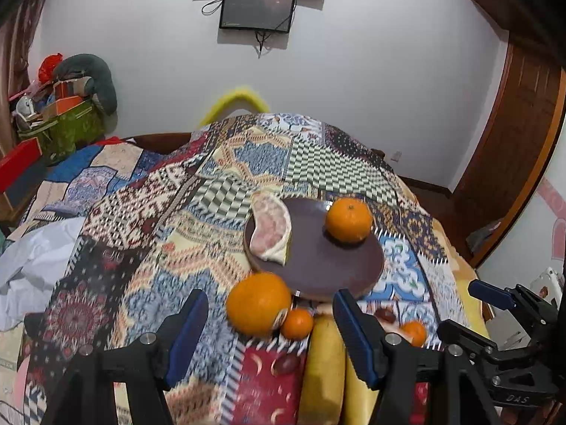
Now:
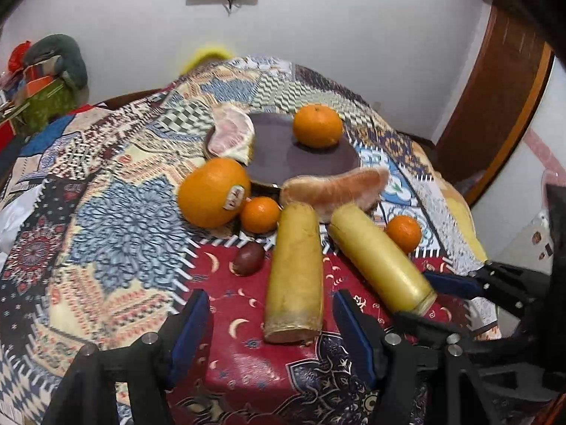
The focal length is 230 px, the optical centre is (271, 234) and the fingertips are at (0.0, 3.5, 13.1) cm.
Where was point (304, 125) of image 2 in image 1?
[337, 223]
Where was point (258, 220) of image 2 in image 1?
[296, 332]
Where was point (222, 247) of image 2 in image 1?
[264, 352]
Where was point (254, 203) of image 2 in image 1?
[294, 316]
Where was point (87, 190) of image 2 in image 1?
[134, 278]
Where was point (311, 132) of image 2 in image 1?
[343, 230]
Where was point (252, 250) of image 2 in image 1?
[291, 360]
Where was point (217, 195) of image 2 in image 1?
[267, 319]
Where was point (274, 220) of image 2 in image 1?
[309, 332]
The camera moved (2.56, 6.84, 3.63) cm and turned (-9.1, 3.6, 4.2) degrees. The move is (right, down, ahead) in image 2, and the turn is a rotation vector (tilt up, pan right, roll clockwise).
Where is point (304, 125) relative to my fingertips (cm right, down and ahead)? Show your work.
Same point in image 1: (337, 223)
Lens distortion: too large to triangulate
Depth by eye ≈ 26.2 cm
Right of the camera ≈ 4.0 cm
Down from the camera ≈ -13.5 cm
From the fingertips = (right, down, depth) - fingertips = (4.0, -13.5, 26.2) - (0.0, 3.5, 13.1) = (4.0, -17.0, 13.1) cm
If I closed now, would that point be between the fingertips? no
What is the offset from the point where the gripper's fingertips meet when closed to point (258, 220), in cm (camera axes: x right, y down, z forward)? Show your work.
Same point in image 1: (296, 332)
Lens distortion: too large to triangulate
Depth by eye ≈ 17.8 cm
Right of the camera = (x - centre x) * depth / focal length = (258 - 271) * 17.8 / 230 = -1.0 cm
Down from the camera = (y - centre y) * depth / focal length = (220 - 234) * 17.8 / 230 = -1.1 cm
From the fingertips = (right, down, depth) - fingertips = (-1.0, -1.1, 17.8) - (0.0, 3.5, 13.1) = (-1.0, -4.6, 4.7) cm
If I closed now, would that point be between the fingertips? no
